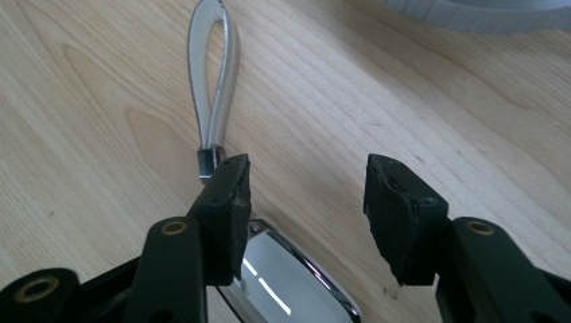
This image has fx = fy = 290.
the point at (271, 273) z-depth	126 mm
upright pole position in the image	Not in the image
